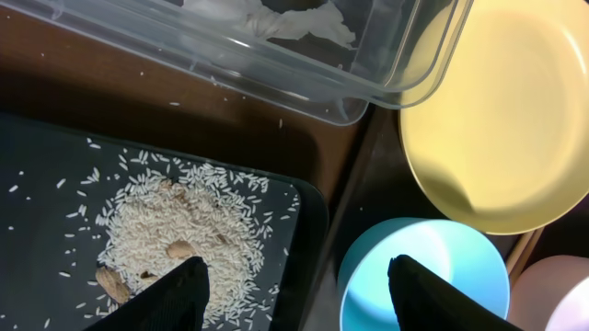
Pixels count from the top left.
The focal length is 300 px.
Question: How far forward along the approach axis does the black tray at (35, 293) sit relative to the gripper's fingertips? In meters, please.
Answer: It's 0.07 m.

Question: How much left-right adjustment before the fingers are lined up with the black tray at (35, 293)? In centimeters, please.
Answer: It's 17 cm left.

